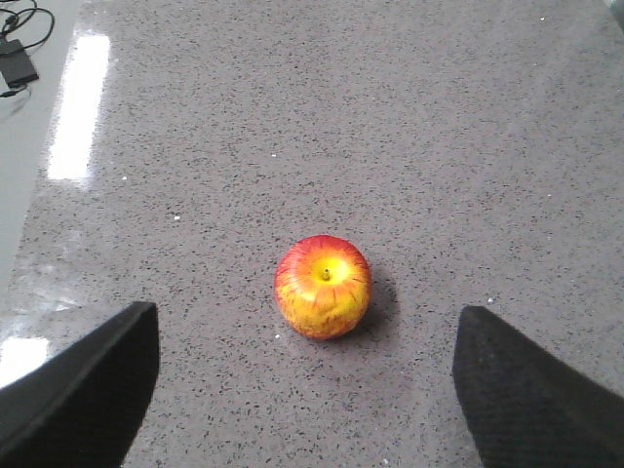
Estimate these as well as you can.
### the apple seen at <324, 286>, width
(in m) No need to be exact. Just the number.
0.07

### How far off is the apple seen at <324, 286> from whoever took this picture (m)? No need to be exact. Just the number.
0.34

